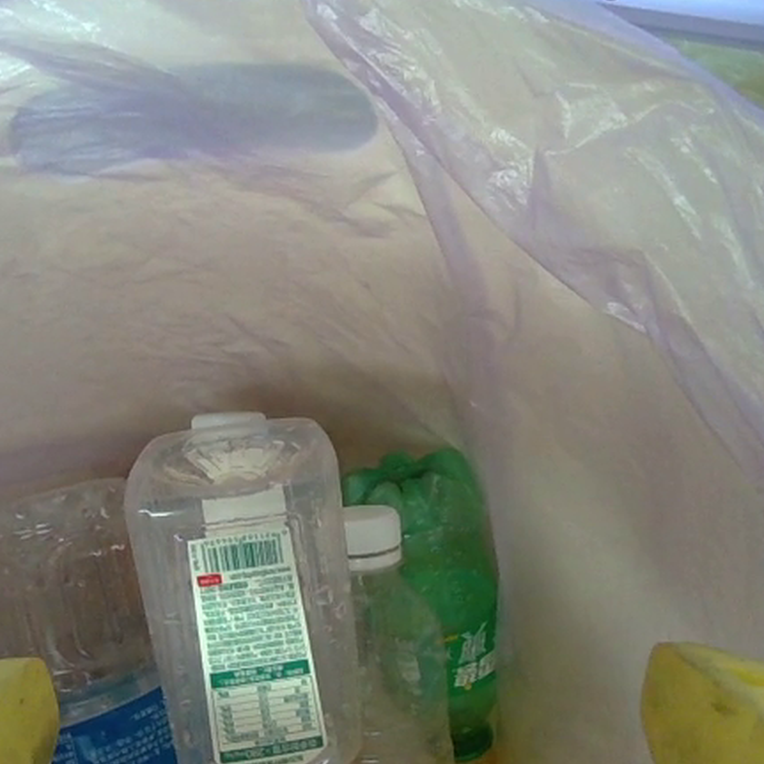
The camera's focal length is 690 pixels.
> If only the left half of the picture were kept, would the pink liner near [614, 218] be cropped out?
yes
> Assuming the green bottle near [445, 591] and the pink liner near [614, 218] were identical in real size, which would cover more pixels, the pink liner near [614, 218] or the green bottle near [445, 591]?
the pink liner
